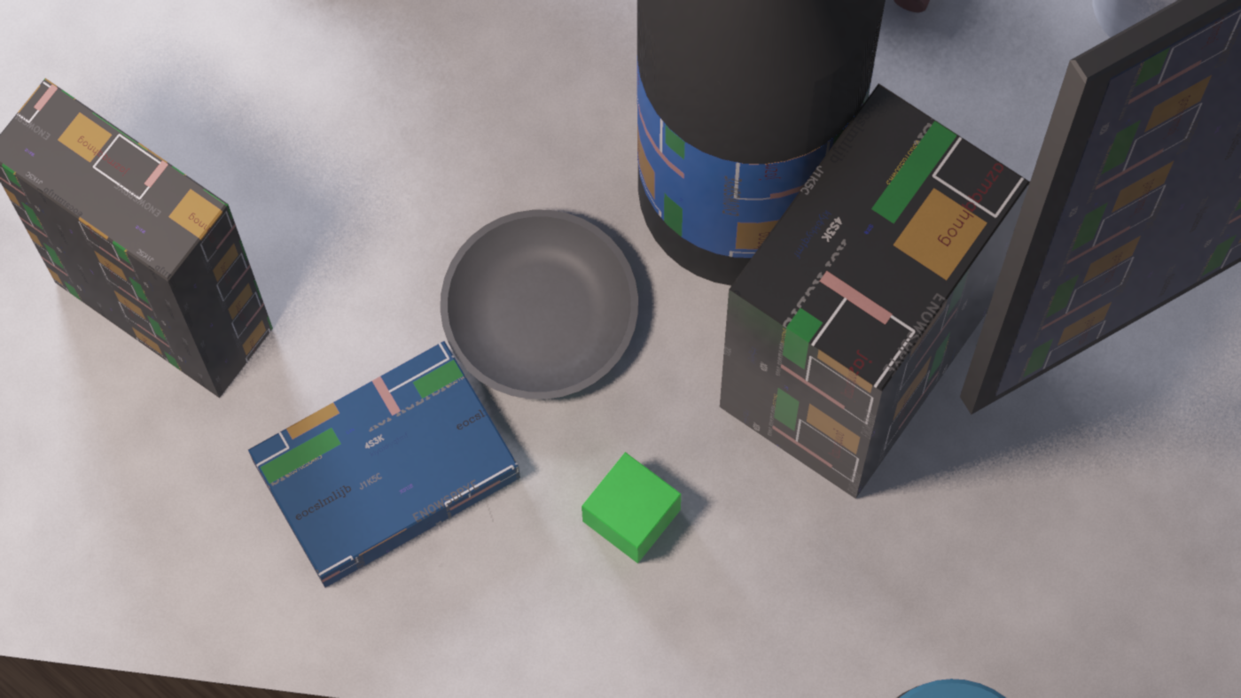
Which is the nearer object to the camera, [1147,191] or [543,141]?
[1147,191]

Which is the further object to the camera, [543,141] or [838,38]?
[543,141]

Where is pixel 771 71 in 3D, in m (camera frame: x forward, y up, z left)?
(1.226, 0.096, -0.052)

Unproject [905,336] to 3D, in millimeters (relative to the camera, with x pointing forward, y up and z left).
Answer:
(1277, 5, -102)

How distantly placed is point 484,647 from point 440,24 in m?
0.265

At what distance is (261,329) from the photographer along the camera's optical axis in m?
1.438

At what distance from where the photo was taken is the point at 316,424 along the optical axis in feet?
4.657

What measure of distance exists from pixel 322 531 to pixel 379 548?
2.4 cm

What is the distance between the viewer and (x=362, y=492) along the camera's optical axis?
1412 millimetres

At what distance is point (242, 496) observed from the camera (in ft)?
4.704

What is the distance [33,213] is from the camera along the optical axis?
4.414 ft

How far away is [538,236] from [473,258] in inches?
1.11

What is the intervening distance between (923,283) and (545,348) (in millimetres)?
216

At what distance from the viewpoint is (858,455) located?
1.370 metres

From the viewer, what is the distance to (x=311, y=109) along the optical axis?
147.9cm

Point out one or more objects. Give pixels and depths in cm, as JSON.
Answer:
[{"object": "box", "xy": [867, 289], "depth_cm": 128.2}]

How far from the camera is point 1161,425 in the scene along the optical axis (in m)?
1.439

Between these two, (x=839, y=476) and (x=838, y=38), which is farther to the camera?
(x=839, y=476)
